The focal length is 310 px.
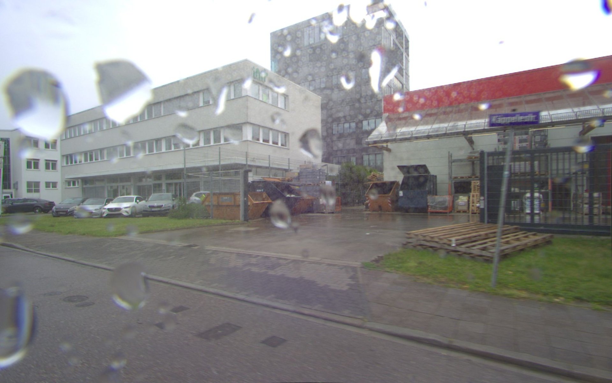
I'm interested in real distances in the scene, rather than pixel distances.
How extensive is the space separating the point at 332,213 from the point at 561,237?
1362 cm

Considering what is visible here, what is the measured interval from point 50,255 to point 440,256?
410 inches

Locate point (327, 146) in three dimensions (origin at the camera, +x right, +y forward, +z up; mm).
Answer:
(4525, 67716, 10582)

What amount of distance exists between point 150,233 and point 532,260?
12.3 meters

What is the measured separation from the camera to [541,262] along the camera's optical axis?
6068 mm

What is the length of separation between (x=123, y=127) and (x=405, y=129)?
1261 inches

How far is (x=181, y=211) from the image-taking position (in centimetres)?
1737

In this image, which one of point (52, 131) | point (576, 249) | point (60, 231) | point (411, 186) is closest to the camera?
point (576, 249)

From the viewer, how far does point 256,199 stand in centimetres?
1817

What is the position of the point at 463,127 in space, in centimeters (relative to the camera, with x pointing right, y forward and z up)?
(922, 1841, 397)

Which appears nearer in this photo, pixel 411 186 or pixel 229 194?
pixel 229 194

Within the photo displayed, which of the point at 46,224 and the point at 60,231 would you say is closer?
the point at 60,231

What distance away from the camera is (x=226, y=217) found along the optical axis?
53.8ft

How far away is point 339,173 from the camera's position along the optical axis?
1321 inches

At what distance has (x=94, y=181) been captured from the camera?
43669mm

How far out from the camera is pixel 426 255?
672 cm

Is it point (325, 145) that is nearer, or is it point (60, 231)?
point (60, 231)

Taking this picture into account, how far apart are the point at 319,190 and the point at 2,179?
16293 mm

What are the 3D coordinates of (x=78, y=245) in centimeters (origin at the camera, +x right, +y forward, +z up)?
(-755, 1038, -154)

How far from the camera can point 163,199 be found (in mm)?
22682

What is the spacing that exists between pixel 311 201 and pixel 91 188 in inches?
1399

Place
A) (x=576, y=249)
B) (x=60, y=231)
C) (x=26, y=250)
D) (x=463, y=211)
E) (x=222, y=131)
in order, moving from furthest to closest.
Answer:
(x=222, y=131) → (x=463, y=211) → (x=60, y=231) → (x=26, y=250) → (x=576, y=249)

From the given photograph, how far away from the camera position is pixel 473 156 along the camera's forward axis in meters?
20.9
